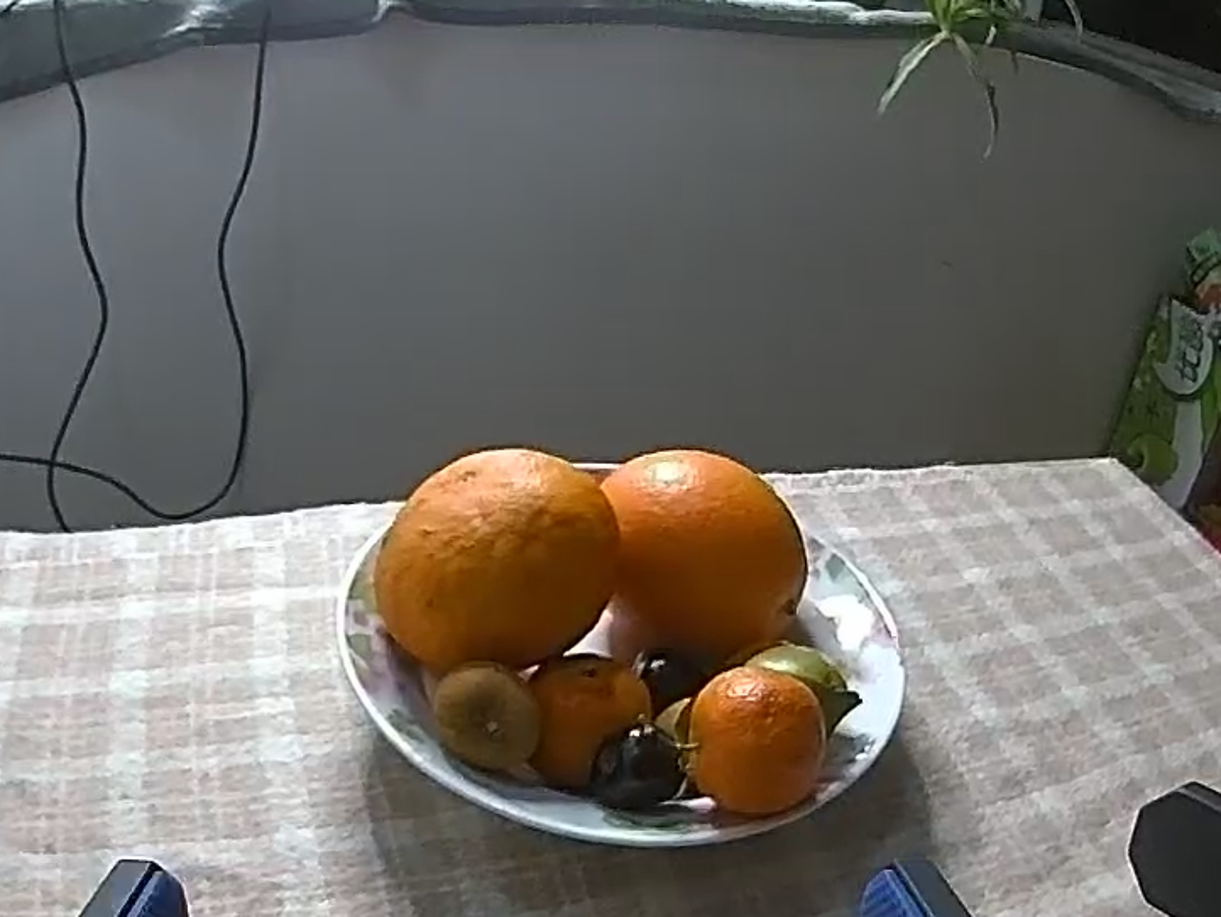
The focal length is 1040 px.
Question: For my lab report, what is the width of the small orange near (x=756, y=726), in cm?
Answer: approx. 3.4 cm

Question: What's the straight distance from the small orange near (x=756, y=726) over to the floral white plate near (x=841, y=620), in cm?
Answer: approx. 10.7 cm

